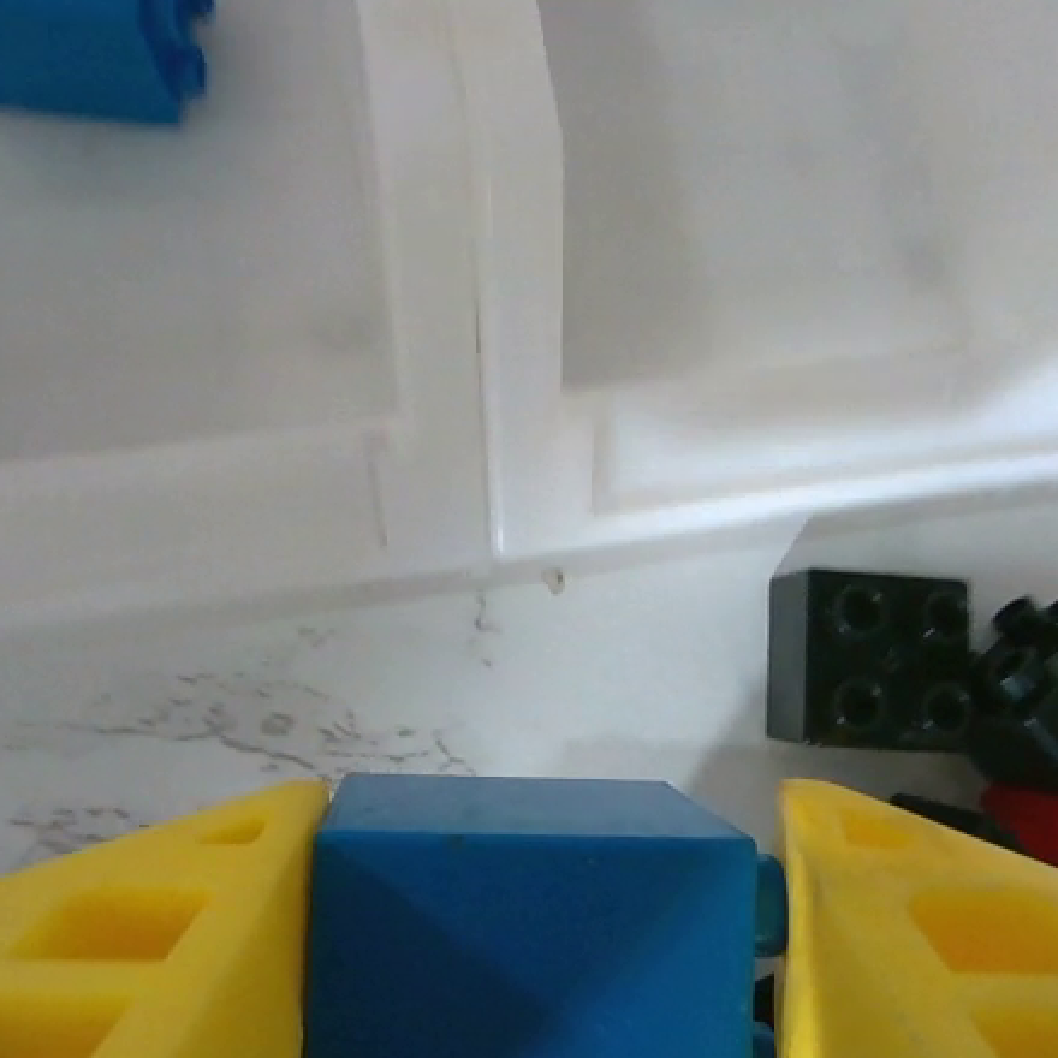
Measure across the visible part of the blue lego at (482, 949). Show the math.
Physical size: about 3.8 cm
Edge pixels: (308, 949), (751, 949)
Apparent size = 751 - 308 = 443 px
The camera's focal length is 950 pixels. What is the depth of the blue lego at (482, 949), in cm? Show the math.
Depth = focal length * physical size / apparent size = 950 * 3.8 / 443 = 8.1 cm
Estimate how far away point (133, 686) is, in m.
0.167
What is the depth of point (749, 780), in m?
0.180
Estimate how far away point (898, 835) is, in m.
0.079
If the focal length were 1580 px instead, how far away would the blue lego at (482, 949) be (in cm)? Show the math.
Depth = focal length * physical size / apparent size = 1580 * 3.8 / 443 = 13.6 cm
